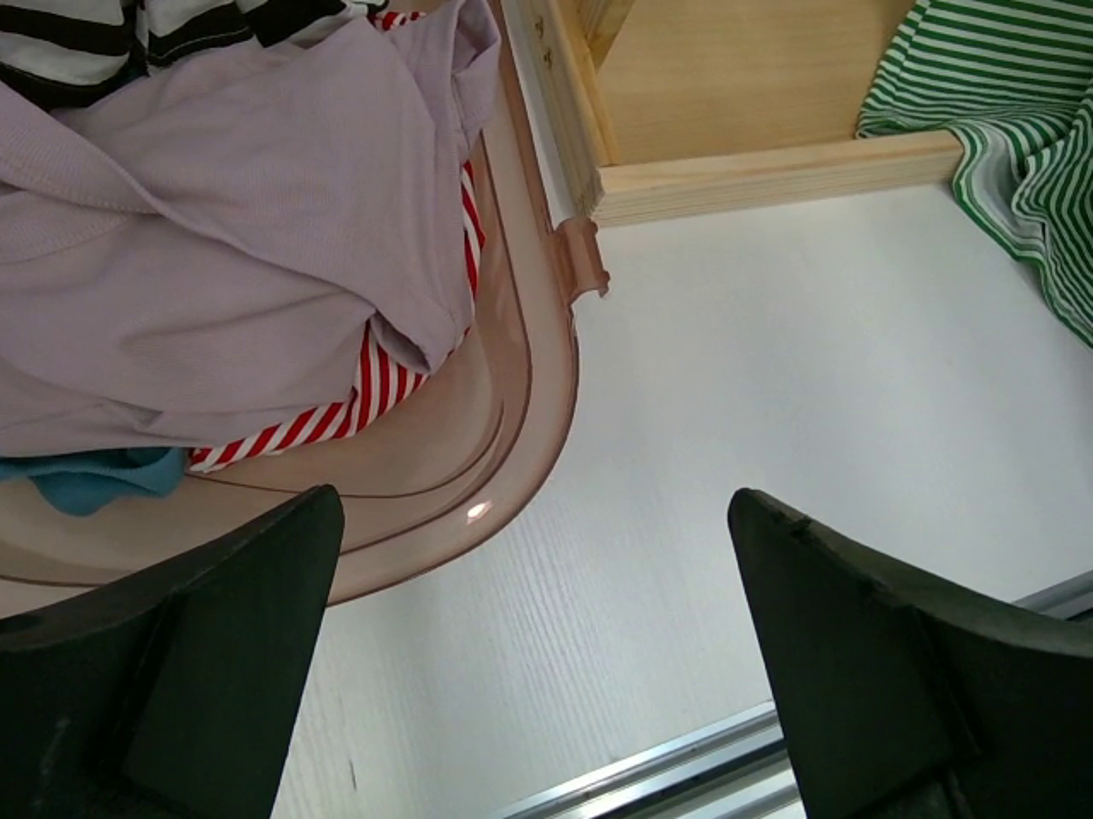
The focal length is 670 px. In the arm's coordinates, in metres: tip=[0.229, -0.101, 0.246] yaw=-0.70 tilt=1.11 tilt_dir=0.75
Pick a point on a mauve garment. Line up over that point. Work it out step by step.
Mauve garment: pixel (210, 229)
Where the gripper would land: (468, 532)
Gap right in the picture: about -0.107 m
Gap up in the picture: about 0.114 m
Picture right, in the arm's axes = (cos(yaw), sin(yaw)) = (cos(-0.70), sin(-0.70)) = (0.765, -0.644)
Picture up, in the arm's axes = (-sin(yaw), cos(yaw)) = (0.644, 0.765)
Move = gap right * picture right + gap up * picture up = -0.107 * (0.765, -0.644) + 0.114 * (0.644, 0.765) = (-0.008, 0.156) m
Goal = tip + move = (0.229, -0.101) + (-0.008, 0.156) = (0.221, 0.055) m
Length of the move = sqrt((-0.008)^2 + 0.156^2) = 0.156 m
Already lined up (within 0.02 m)? 0.156 >= 0.02, so no
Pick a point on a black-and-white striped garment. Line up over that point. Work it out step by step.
Black-and-white striped garment: pixel (70, 52)
Where the gripper would land: (468, 532)
Gap right in the picture: about -0.173 m
Gap up in the picture: about 0.194 m
Picture right, in the arm's axes = (cos(yaw), sin(yaw)) = (cos(-0.70), sin(-0.70)) = (0.765, -0.644)
Picture up, in the arm's axes = (-sin(yaw), cos(yaw)) = (0.644, 0.765)
Move = gap right * picture right + gap up * picture up = -0.173 * (0.765, -0.644) + 0.194 * (0.644, 0.765) = (-0.007, 0.260) m
Goal = tip + move = (0.229, -0.101) + (-0.007, 0.260) = (0.222, 0.159) m
Length of the move = sqrt((-0.007)^2 + 0.260^2) = 0.260 m
Already lined up (within 0.02 m)? 0.260 >= 0.02, so no
